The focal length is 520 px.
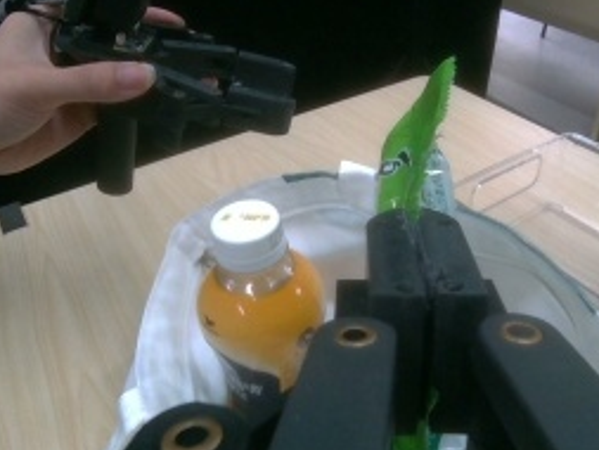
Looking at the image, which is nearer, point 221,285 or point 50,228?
point 221,285

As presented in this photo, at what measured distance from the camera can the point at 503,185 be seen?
1.626 feet

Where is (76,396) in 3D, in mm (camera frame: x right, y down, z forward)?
(-147, 114, 365)

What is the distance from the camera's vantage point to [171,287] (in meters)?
0.30

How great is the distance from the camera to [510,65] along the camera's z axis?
223.1 centimetres

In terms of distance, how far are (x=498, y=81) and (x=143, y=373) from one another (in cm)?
217.2

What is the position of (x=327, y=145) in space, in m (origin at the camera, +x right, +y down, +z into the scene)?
(0.034, -0.091, 0.587)

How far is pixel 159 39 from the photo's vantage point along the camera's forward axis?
0.34m

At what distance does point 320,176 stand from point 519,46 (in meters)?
2.47

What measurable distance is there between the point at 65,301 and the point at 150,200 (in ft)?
0.45

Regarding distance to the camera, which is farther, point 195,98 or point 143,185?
point 143,185

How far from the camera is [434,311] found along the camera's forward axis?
7.7cm

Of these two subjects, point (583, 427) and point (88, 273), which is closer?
point (583, 427)

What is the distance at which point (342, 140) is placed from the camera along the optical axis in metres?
0.59

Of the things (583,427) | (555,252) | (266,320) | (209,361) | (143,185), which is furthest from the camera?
(143,185)

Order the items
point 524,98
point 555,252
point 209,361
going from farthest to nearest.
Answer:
point 524,98, point 555,252, point 209,361

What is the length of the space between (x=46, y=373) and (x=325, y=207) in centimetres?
22.9

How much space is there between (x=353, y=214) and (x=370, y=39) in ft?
4.36

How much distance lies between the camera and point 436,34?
1521mm

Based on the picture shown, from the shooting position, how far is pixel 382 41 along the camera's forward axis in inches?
60.66

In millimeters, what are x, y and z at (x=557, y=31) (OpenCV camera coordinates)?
(1320, -991, 2476)

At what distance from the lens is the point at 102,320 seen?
1.358ft

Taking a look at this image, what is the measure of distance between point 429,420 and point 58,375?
1.180ft
